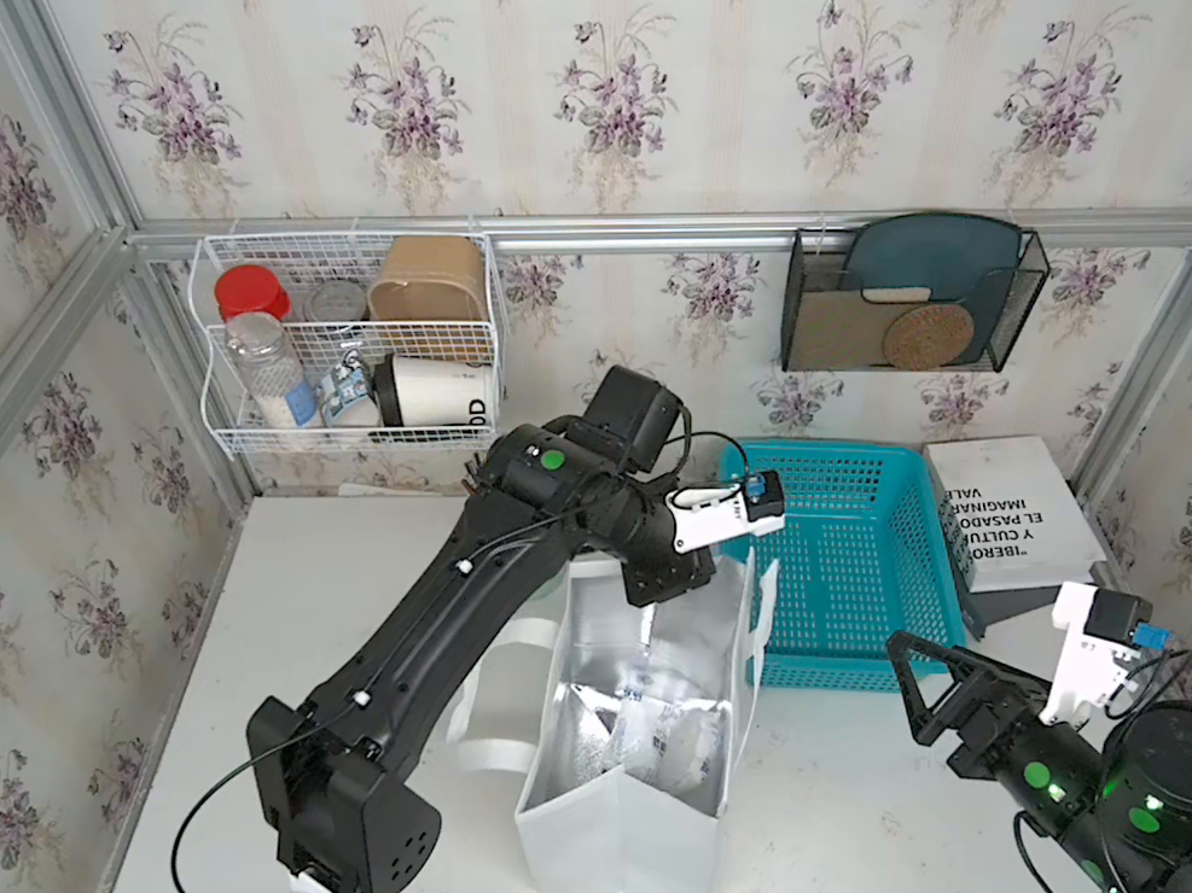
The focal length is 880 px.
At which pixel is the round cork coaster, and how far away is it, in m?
(917, 337), 0.993 m
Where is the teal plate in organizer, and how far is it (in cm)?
(942, 260), 94.5 cm
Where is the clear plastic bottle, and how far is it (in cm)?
(267, 374), 93.3 cm
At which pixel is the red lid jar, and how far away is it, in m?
(243, 289), 0.940 m
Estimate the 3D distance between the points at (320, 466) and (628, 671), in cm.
56.6
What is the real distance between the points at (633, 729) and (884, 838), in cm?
28.3
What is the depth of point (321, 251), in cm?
95.4
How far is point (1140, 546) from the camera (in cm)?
116.7
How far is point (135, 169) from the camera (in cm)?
92.4
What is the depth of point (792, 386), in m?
1.166
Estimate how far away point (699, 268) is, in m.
1.037
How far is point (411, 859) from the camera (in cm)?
53.7
